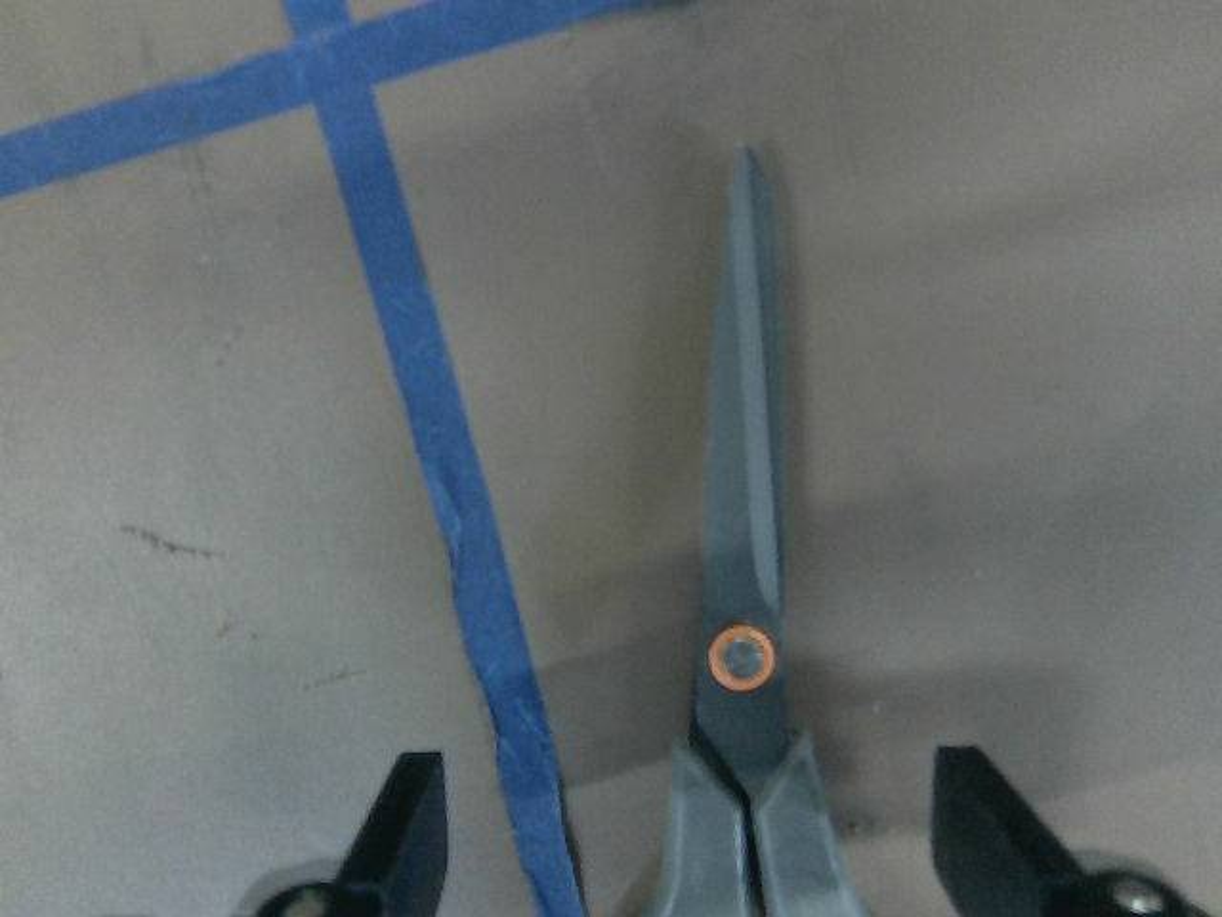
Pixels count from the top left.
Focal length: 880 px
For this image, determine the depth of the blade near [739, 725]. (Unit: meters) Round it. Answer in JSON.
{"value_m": 0.15}
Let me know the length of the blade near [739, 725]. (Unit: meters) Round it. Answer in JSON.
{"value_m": 0.10}
